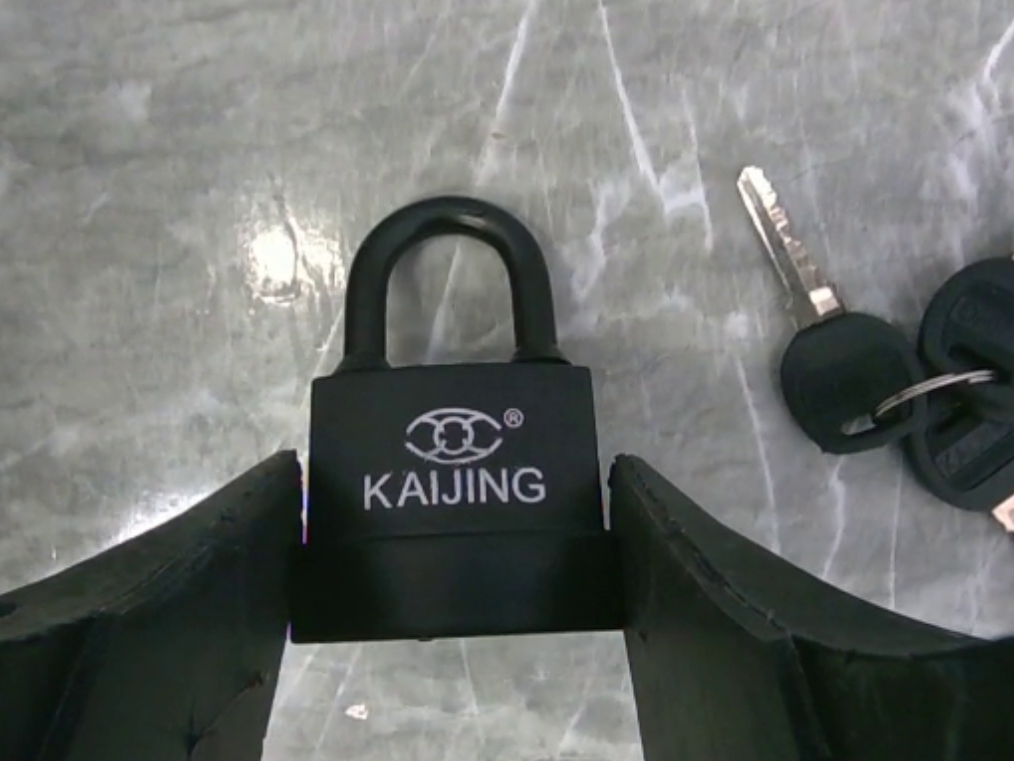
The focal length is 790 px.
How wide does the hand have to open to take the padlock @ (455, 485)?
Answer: 5.0 centimeters.
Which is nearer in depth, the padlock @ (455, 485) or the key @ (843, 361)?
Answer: The padlock.
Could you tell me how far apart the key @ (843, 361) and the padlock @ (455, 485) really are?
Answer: 8.8 centimeters.
